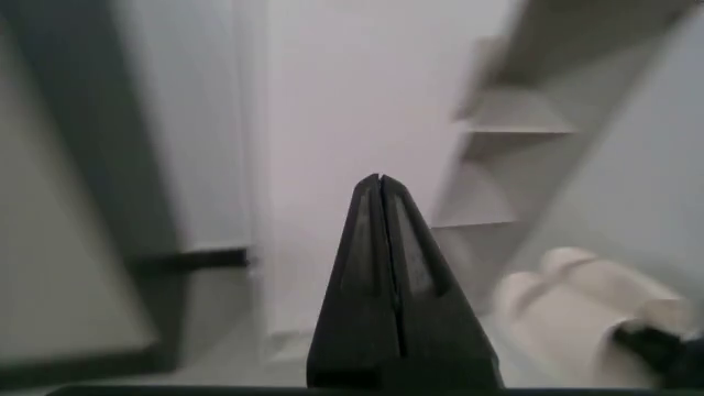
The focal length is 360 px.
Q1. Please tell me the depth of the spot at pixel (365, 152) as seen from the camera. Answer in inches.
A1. About 18.5 in from the camera.

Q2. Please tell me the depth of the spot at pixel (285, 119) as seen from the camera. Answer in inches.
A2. About 16.4 in from the camera.

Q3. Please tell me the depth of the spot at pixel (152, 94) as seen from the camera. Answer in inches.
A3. About 24.5 in from the camera.

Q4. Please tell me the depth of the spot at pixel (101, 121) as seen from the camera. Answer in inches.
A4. About 19.3 in from the camera.

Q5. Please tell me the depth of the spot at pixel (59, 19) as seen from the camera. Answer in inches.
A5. About 16.5 in from the camera.

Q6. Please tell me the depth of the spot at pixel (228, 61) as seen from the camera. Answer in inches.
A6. About 24.3 in from the camera.

